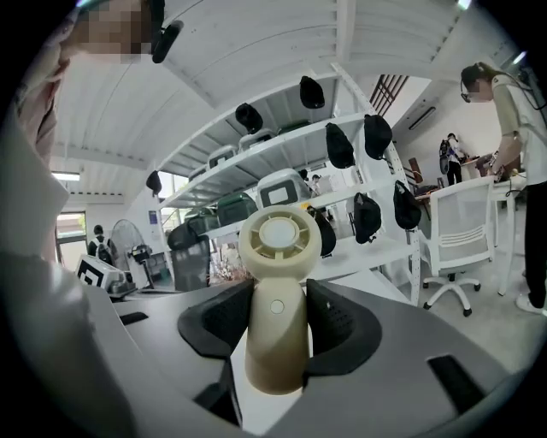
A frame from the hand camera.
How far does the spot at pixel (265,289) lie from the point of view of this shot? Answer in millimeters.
86
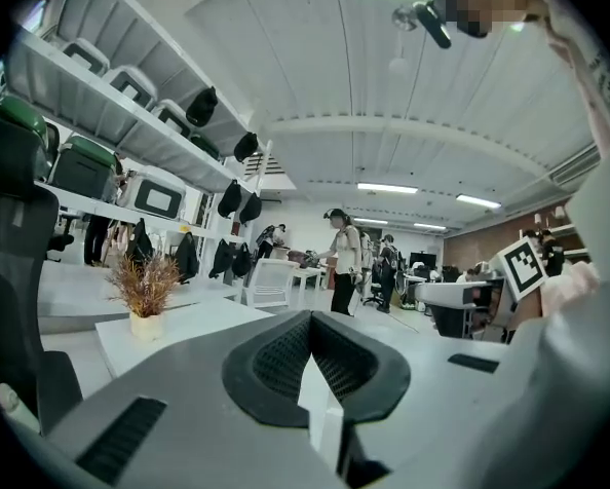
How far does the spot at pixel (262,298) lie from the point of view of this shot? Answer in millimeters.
1440
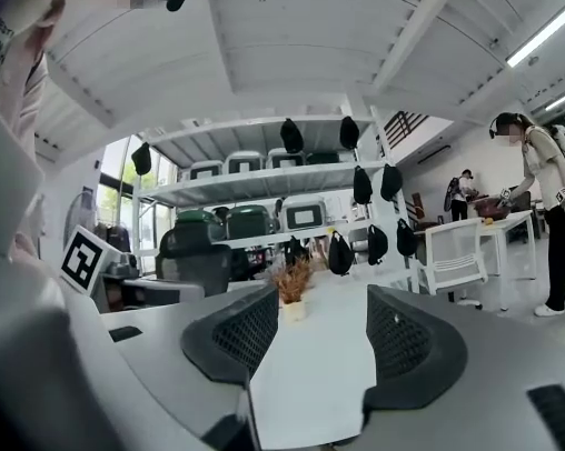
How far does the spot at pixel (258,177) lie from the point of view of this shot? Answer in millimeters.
1059
